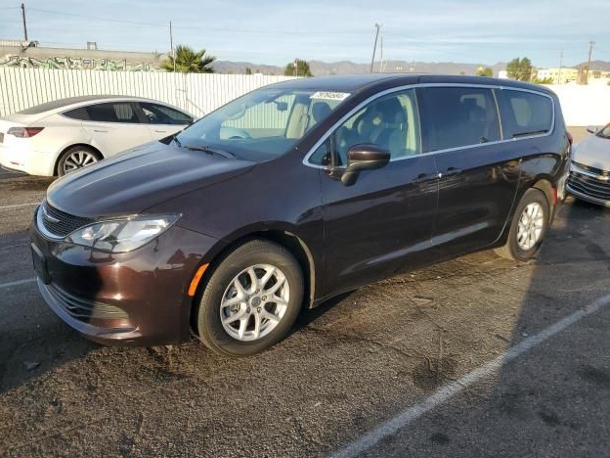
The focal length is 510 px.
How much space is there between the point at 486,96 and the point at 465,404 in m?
2.95

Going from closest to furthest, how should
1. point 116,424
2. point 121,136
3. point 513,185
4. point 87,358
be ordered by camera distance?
point 116,424, point 87,358, point 513,185, point 121,136

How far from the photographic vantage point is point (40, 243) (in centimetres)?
319

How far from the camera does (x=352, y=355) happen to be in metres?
3.39

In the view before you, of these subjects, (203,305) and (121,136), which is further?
(121,136)

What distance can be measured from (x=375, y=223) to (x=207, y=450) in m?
1.91

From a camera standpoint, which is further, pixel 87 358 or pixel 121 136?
pixel 121 136

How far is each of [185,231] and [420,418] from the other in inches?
65.2

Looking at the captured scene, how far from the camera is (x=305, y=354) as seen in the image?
11.2ft

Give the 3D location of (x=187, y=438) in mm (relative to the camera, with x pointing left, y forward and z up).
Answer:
(596, 2584, -1062)

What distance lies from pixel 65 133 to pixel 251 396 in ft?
22.4

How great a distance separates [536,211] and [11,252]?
209 inches

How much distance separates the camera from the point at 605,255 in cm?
564

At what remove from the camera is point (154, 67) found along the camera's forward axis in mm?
32526

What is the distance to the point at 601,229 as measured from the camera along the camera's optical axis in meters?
6.78

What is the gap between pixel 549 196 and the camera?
5323mm

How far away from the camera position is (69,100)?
351 inches

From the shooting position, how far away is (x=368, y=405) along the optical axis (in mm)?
2868

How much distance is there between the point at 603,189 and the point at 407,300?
4935 mm

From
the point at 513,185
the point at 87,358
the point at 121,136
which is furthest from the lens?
the point at 121,136

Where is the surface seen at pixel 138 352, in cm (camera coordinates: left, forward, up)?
(111, 339, -82)

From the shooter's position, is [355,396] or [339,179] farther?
[339,179]

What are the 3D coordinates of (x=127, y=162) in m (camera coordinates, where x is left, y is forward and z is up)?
(1.28, 3.70, 0.48)
